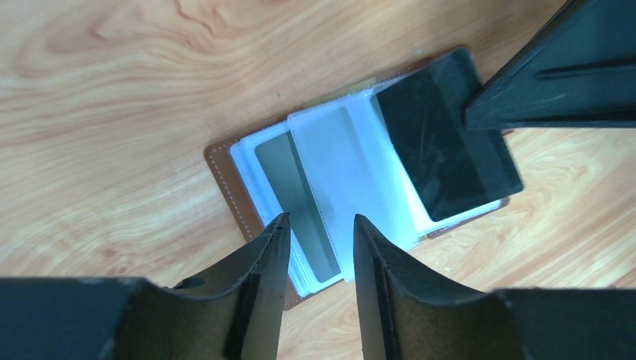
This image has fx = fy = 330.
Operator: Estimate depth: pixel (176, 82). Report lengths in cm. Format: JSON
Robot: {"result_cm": 16.3}
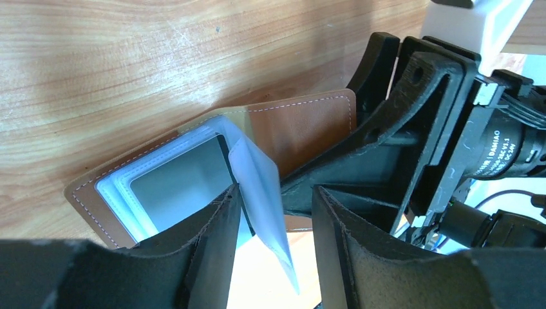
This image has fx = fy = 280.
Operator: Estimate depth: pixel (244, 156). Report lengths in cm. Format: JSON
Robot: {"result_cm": 13.3}
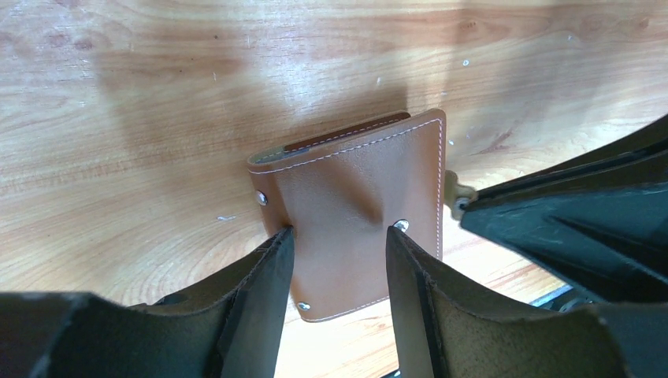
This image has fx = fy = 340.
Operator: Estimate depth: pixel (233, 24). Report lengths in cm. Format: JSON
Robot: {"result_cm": 10.7}
